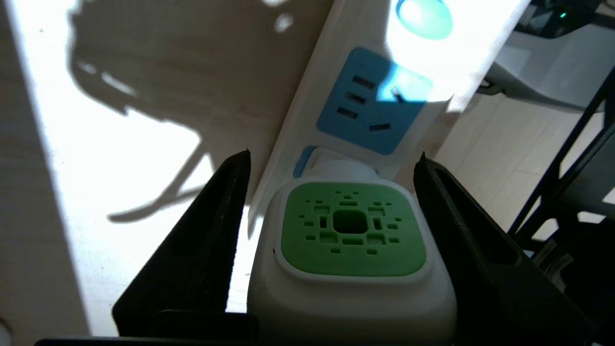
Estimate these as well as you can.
Farther one, point column 13, row 195 or point column 215, row 236?
A. point column 215, row 236
B. point column 13, row 195
B. point column 13, row 195
Range to point column 333, row 74?
A. 13.8 cm
B. 29.6 cm
A. 13.8 cm
What's the distance from my viewpoint to point column 36, row 97?
A. 28.6 cm
B. 14.4 cm
C. 56.9 cm
B. 14.4 cm
Can you tell if point column 433, row 27 is more than 30 cm away from the camera?
A. Yes
B. No
B. No
From the camera, how far is point column 79, row 248?
A. 10.3 cm
B. 14.5 cm
C. 20.5 cm
C. 20.5 cm
Looking at this photo, what's the depth of point column 296, row 212?
A. 4.9 cm
B. 8.7 cm
B. 8.7 cm
